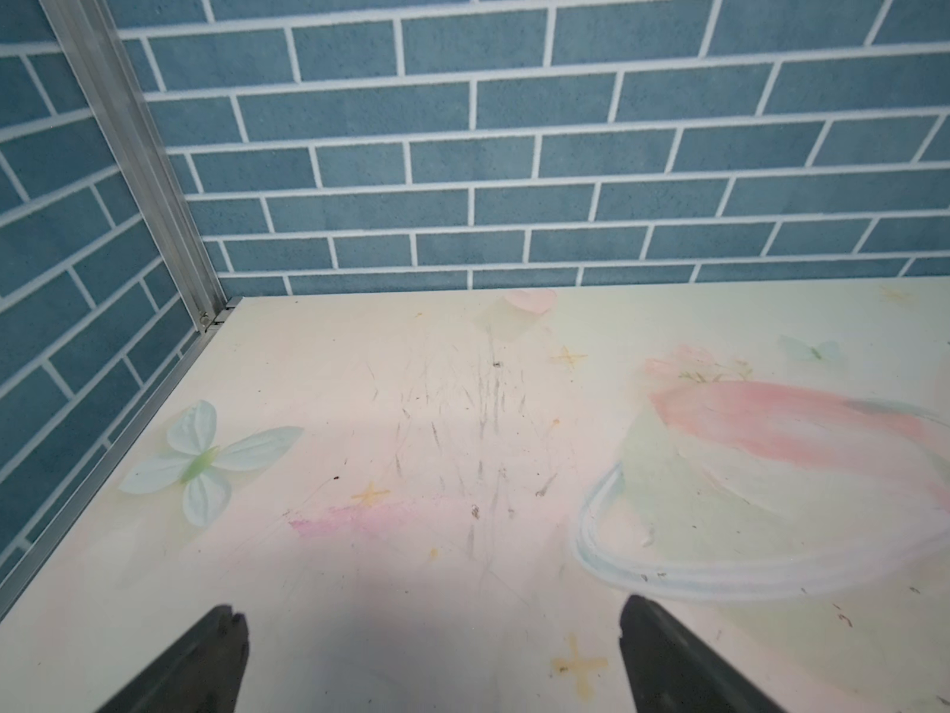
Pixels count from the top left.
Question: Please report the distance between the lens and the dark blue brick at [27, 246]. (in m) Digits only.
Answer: 0.283

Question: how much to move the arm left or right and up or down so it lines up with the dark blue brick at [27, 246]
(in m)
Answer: 0.287 left / 0.041 up

